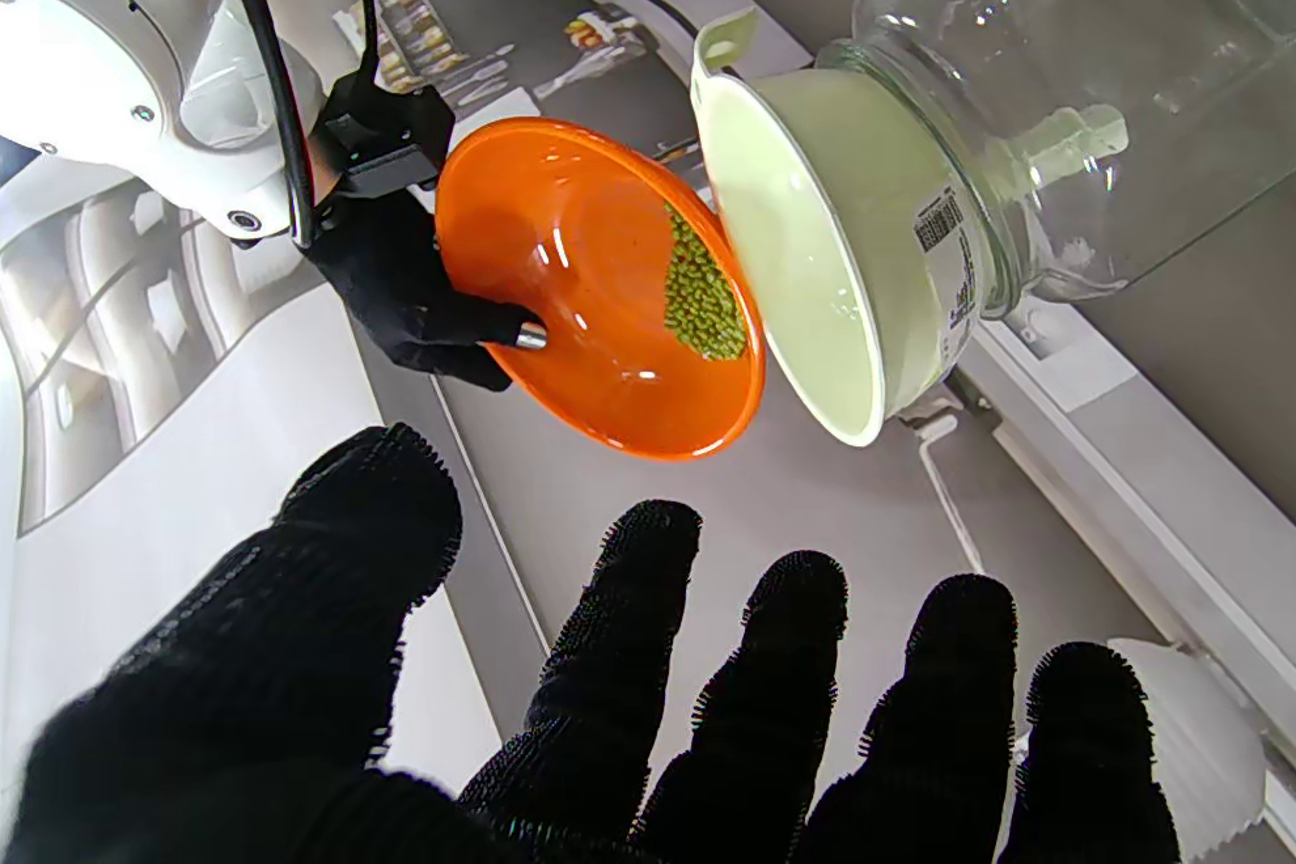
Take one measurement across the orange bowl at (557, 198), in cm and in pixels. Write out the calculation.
True size ≈ 16.6 cm
Edges: (511, 119), (700, 456)
Size in the image = √((700 − 511)² + (456 − 119)²) = 386 px
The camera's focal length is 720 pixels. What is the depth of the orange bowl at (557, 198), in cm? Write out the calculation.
Depth = focal length × true size ÷ size in the image = 720 × 16.6 ÷ 386 = 31.0 cm
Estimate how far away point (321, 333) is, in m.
0.618
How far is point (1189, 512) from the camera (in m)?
0.433
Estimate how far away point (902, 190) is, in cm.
17.0
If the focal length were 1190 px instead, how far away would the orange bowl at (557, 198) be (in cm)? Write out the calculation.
Depth = focal length × true size ÷ size in the image = 1190 × 16.6 ÷ 386 = 51.2 cm
